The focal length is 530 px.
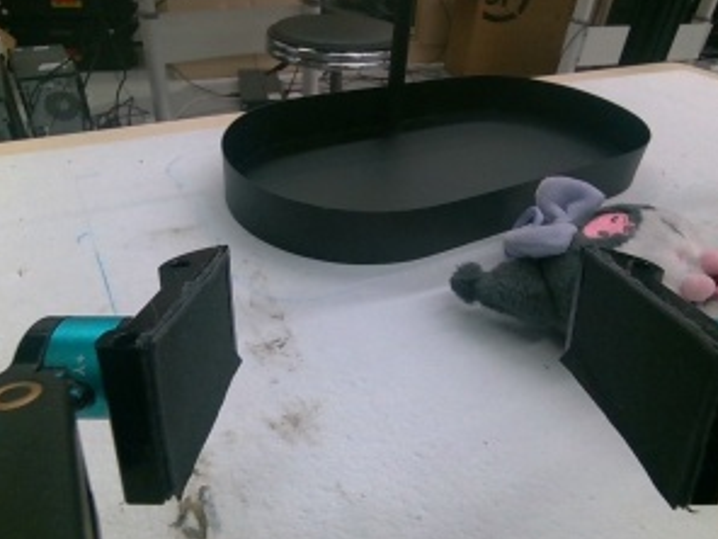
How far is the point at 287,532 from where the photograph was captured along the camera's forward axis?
15.2 cm

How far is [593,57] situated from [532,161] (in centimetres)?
204.2

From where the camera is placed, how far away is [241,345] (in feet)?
0.69

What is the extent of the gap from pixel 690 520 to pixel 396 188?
22.5 cm

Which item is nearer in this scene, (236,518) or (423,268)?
(236,518)

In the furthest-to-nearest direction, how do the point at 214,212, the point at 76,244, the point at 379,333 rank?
the point at 214,212 > the point at 76,244 > the point at 379,333

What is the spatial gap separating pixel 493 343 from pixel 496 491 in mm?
70

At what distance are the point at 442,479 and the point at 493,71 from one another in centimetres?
262.6

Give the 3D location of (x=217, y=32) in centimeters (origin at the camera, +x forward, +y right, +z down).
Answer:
(172.1, -46.3, -77.2)

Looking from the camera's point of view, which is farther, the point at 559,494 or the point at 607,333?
the point at 559,494

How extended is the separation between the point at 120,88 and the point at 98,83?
0.13 metres

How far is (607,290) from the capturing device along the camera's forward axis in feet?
0.31

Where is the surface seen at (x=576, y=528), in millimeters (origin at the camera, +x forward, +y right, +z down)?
(159, 66, 79)

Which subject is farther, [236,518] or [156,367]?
[236,518]

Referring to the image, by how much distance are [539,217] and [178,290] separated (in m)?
0.21

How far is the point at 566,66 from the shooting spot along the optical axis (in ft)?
6.93

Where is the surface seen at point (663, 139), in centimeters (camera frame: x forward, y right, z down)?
(42.8, 24.8, -10.6)

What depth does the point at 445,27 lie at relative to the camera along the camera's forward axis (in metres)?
2.65

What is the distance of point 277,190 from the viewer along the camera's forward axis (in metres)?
0.31

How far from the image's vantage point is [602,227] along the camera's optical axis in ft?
0.70

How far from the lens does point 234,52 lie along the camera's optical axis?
1.78 m

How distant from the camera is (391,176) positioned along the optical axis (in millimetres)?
340

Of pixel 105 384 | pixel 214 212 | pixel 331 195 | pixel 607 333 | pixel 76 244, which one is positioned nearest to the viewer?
pixel 105 384
